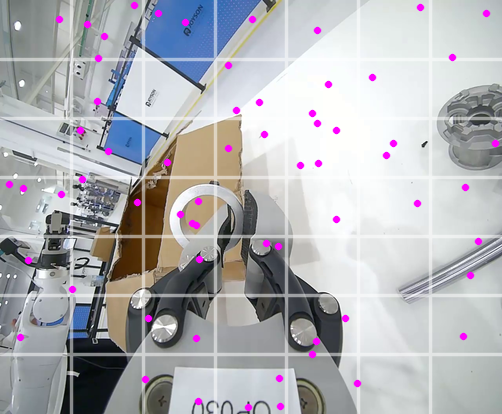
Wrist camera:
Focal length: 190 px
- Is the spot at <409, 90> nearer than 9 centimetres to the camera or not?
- No.
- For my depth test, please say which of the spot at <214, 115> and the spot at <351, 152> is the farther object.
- The spot at <214, 115>.
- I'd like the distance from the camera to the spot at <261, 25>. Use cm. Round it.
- 207 centimetres.
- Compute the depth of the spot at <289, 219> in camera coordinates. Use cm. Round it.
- 30 centimetres.
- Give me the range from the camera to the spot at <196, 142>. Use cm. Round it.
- 30 centimetres.
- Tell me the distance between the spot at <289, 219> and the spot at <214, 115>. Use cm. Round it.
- 244 centimetres.
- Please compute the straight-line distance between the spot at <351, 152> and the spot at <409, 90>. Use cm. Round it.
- 10 centimetres.
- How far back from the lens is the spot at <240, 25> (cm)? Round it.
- 229 centimetres.
